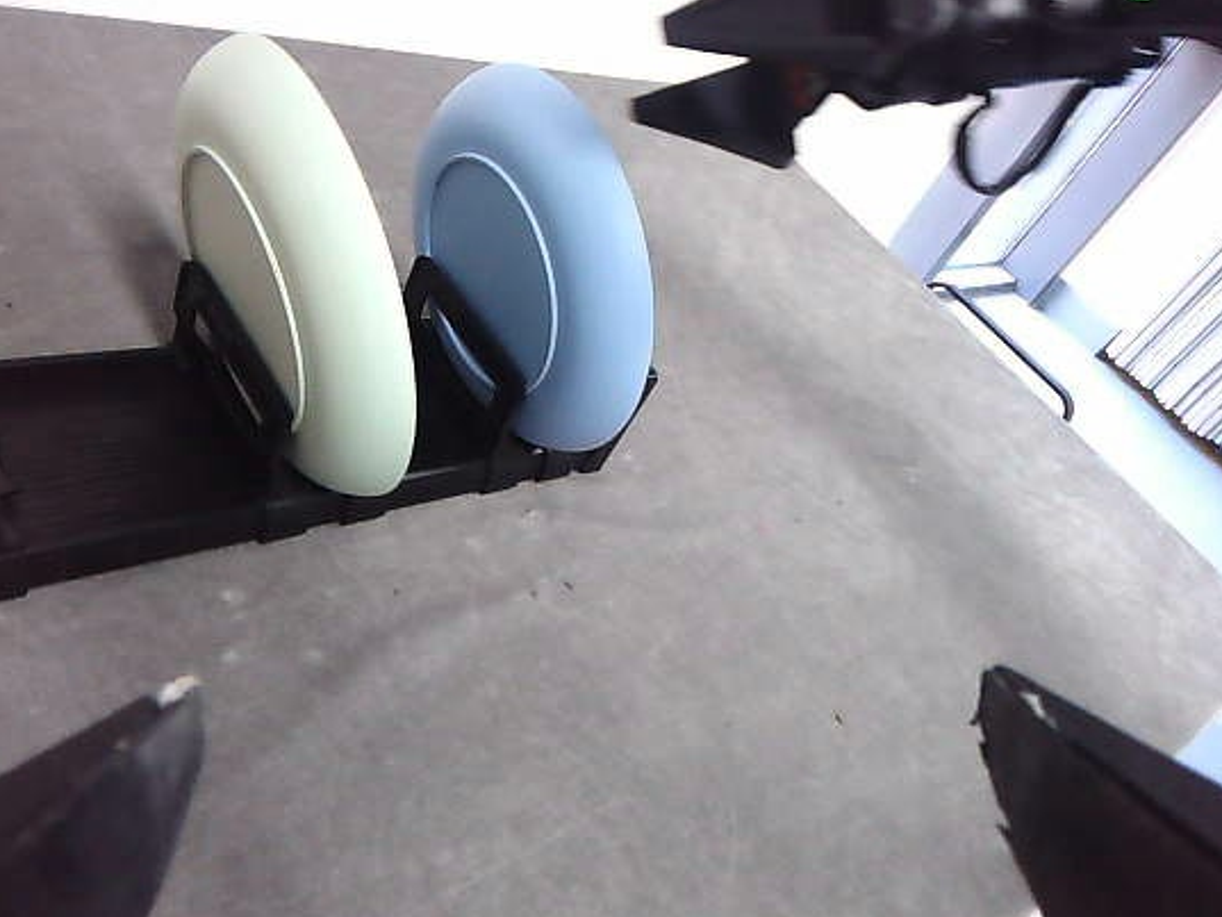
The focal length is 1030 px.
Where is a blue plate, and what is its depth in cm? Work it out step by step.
Pixel: (526, 217)
Edge pixels: (457, 87), (630, 416)
Size in pixels = √((630 − 457)² + (416 − 87)²) = 372 px
Actual size ≈ 18.0 cm
Distance from the camera = focal length × actual size ÷ size in pixels = 1030 × 18.0 ÷ 372 = 49.8 cm
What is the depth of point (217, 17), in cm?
77.7
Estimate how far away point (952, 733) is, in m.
0.599
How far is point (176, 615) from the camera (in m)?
0.433
